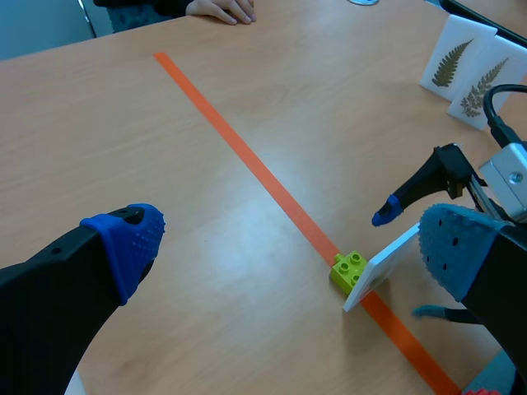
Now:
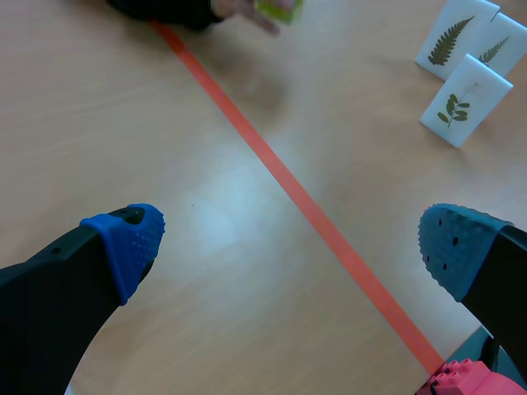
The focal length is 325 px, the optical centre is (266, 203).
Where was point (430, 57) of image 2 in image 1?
[434, 79]
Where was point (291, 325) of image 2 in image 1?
[302, 356]
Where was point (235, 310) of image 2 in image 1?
[246, 342]
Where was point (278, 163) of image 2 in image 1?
[286, 194]
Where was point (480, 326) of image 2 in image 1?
[498, 353]
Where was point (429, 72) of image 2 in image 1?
[434, 94]
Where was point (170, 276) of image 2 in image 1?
[184, 309]
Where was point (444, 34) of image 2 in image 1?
[445, 57]
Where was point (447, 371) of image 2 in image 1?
out of view
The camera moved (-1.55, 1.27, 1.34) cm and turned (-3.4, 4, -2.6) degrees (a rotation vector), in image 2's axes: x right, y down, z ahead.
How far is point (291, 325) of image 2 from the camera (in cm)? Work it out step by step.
In image 1: (302, 356)
Lens distortion: small
With the camera's turn undone = (302, 356) rotated by (3.4, -4, 2.6) degrees = (272, 333)
Shift in x = 272 - 291 = -19 px
Pixels from centre = 272 - 266 = 6 px
Depth = (focal length × move right - pixels from centre × move ahead) / shift = (325 × (-1.55) - 6 × 1.34) / (-19) = (-503.75 - 8.04) / (-19) = -511.79 / (-19) = 26.9 cm
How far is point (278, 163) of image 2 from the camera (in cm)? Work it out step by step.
In image 1: (286, 194)
Lens distortion: small
With the camera's turn undone = (286, 194) rotated by (3.4, -4, 2.6) degrees = (264, 175)
Shift in x = 264 - 278 = -14 px
Pixels from centre = 264 - 266 = -2 px
Depth = (focal length × move right - pixels from centre × move ahead) / shift = (325 × (-1.55) - (-2) × 1.34) / (-14) = (-503.75 - (-2.68)) / (-14) = -501.07 / (-14) = 35.8 cm
